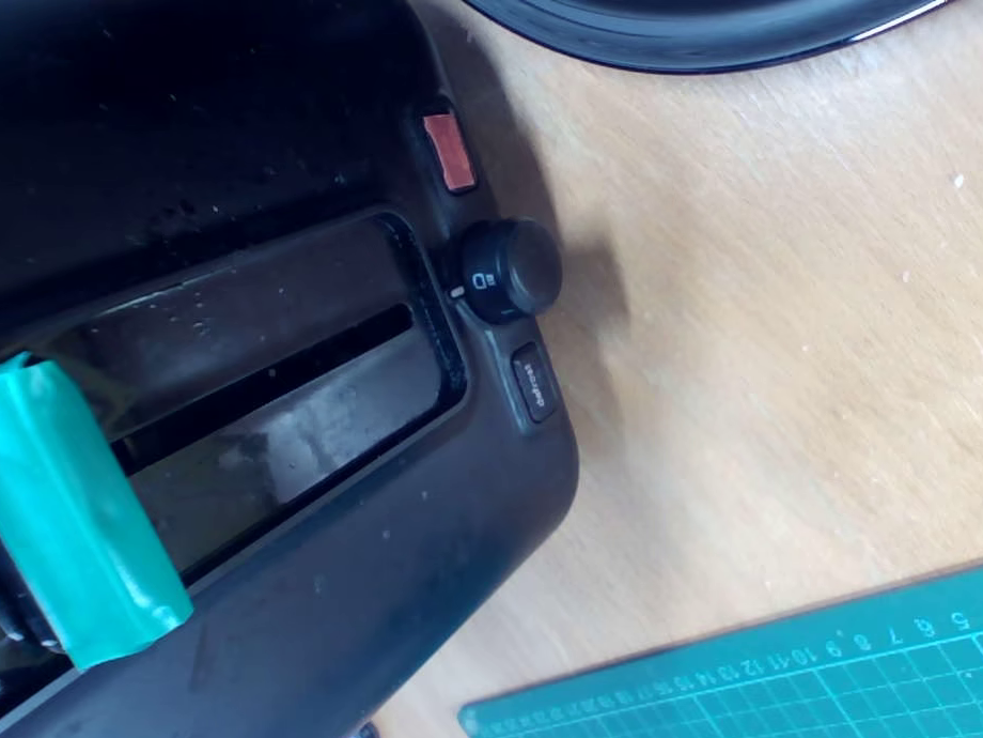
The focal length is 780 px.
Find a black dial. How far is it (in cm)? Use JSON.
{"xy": [509, 270], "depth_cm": 26.1}
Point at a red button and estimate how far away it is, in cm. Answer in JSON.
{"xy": [448, 149], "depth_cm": 27.7}
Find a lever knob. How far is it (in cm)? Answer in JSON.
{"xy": [60, 504], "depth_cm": 14.3}
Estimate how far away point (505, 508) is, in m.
0.276
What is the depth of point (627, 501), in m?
0.361
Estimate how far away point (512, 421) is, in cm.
28.1
